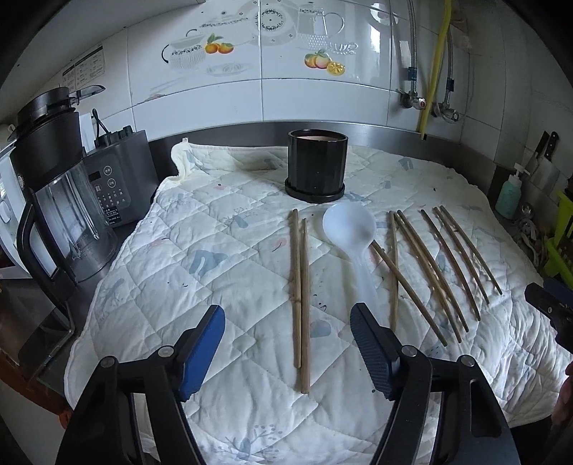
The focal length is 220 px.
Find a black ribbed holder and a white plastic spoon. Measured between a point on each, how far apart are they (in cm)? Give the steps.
Black ribbed holder: at (317, 165), depth ≈ 33.5 cm
White plastic spoon: at (349, 223), depth ≈ 30.6 cm
Gap across the image ≈ 10.6 cm
Depth gap = 33.5 − 30.6 = 2.9 cm
Distance = √(gap across the image² + depth gap²) = √(10.6² + 2.9²) = 11.0 cm
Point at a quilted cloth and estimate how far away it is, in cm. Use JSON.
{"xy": [178, 286], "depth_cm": 23.1}
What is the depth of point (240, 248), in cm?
28.1
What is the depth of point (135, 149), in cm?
31.4
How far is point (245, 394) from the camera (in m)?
0.15
